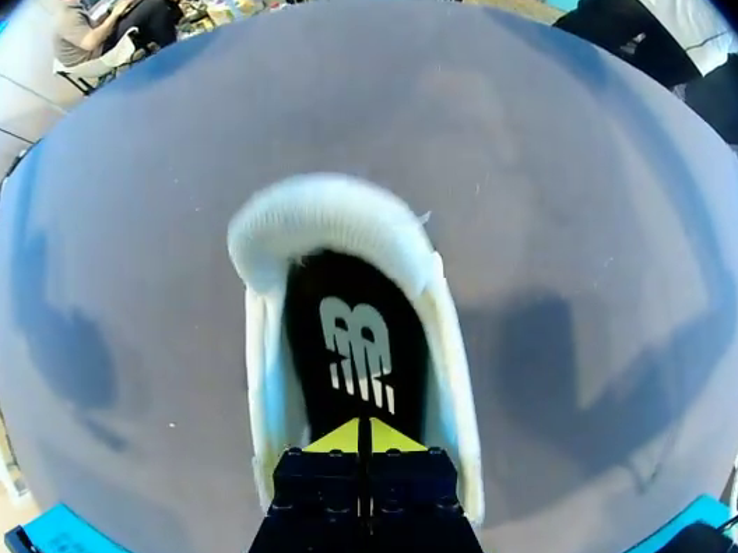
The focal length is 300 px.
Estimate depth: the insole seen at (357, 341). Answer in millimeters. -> 117mm
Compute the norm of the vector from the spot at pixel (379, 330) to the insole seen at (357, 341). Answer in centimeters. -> 1.0cm
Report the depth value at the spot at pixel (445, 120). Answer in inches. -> 7.2in
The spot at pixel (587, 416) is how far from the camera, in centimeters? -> 15.9cm
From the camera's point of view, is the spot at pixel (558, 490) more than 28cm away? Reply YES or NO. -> NO
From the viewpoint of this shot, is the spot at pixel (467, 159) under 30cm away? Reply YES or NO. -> YES
